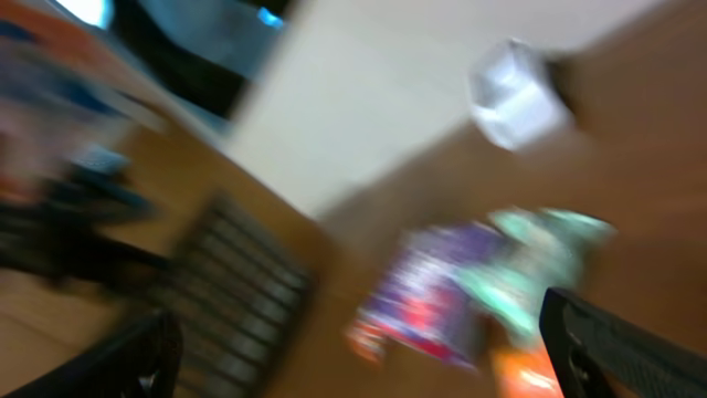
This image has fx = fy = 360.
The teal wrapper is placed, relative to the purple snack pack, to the right in this shot.
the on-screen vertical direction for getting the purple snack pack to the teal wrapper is up
